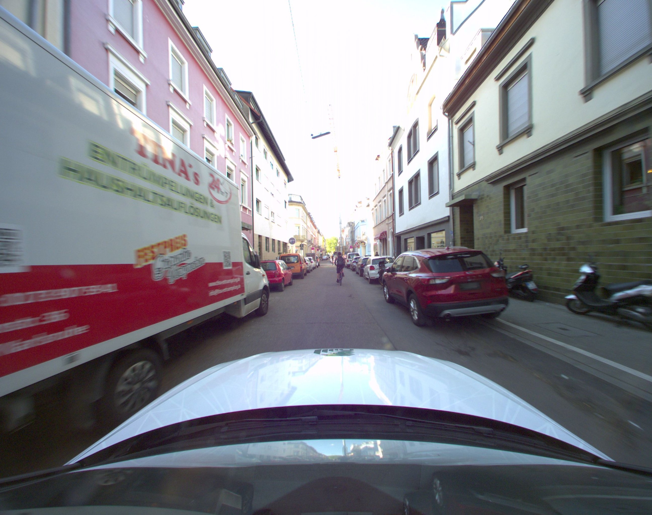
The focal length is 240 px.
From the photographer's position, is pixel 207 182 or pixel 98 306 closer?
pixel 98 306

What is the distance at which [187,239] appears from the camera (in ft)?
10.6

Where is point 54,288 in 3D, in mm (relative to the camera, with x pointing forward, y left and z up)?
(1687, 1910, -223)

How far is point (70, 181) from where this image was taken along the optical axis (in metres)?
1.84

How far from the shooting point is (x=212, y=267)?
3846 millimetres

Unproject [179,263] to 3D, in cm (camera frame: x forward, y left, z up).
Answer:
(304, 189, -9)

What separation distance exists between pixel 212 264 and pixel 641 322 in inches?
284

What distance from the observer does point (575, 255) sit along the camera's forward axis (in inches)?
224

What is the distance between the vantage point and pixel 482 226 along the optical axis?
9.17 m

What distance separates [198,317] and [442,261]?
422 centimetres

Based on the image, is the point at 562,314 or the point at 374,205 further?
the point at 374,205

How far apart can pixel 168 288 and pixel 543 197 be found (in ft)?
28.2

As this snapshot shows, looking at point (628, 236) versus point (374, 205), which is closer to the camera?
point (628, 236)

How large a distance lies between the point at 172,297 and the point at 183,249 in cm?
63

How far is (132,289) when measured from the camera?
2.32 metres

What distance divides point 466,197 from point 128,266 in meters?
10.4

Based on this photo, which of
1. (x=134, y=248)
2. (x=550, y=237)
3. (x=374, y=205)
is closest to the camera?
(x=134, y=248)

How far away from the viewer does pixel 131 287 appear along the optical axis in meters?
2.30

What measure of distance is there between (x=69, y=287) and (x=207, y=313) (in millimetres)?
1896

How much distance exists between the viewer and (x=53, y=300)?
66.0 inches

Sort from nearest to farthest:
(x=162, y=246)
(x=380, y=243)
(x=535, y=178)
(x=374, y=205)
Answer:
(x=162, y=246) → (x=535, y=178) → (x=380, y=243) → (x=374, y=205)

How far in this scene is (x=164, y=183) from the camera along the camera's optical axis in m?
2.87

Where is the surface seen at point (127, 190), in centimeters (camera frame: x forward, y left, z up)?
(236, 196, 63)
